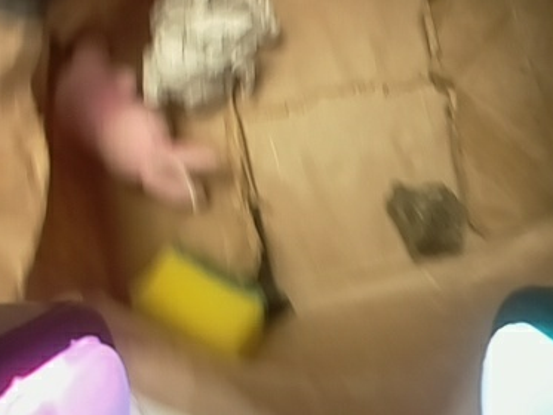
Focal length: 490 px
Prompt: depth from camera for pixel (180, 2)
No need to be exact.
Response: about 22 centimeters

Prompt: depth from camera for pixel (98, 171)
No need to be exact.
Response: about 24 centimeters

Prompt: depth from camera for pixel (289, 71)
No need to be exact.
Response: about 25 centimeters

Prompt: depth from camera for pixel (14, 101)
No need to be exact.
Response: about 17 centimeters

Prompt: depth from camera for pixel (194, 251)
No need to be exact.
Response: about 25 centimeters

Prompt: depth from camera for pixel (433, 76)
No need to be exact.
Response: about 24 centimeters

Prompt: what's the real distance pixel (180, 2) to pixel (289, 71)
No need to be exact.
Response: about 7 centimeters

